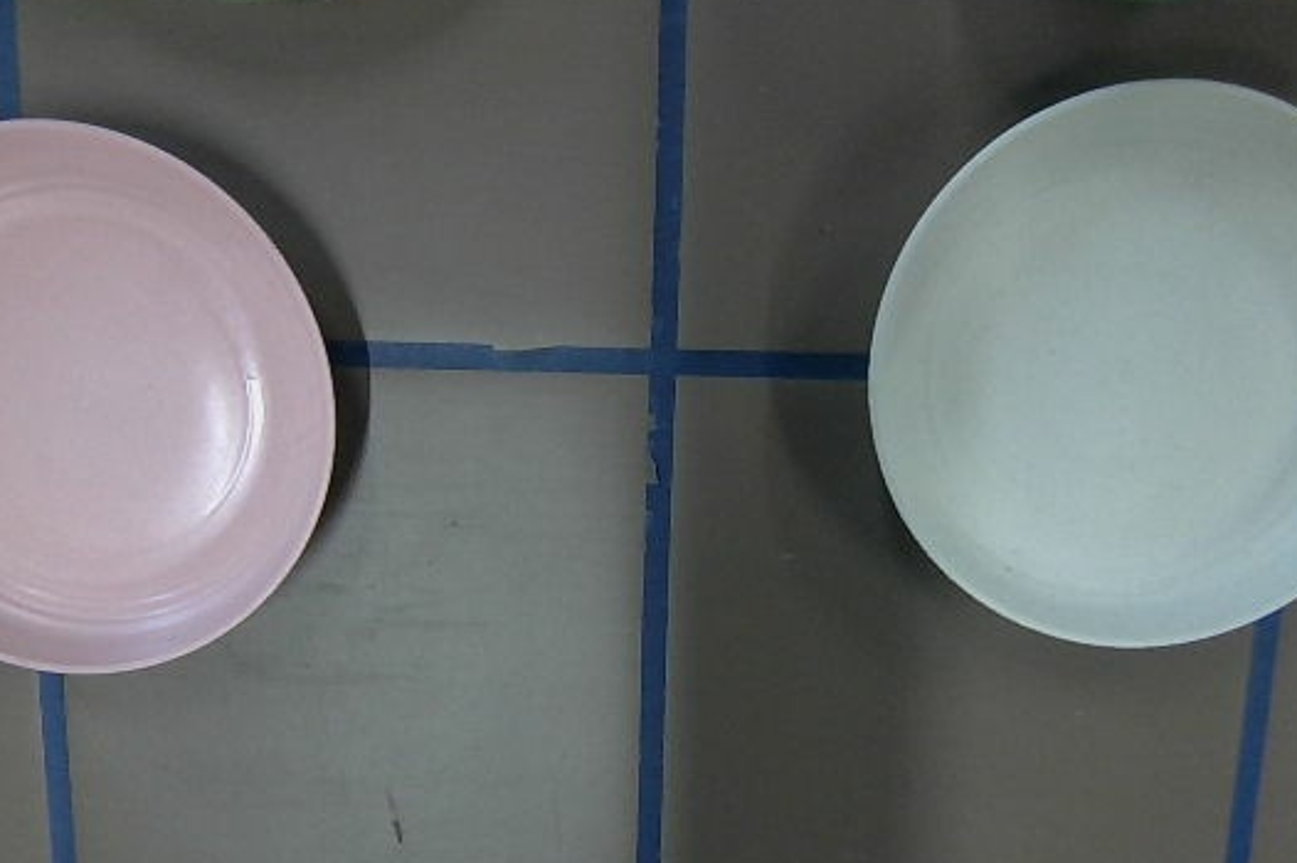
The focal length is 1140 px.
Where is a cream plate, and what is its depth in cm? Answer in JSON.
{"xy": [1140, 358], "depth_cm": 42.5}
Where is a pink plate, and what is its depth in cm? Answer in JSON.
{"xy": [75, 395], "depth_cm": 43.9}
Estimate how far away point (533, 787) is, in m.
0.471
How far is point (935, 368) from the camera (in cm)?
42.1
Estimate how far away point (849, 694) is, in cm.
46.1
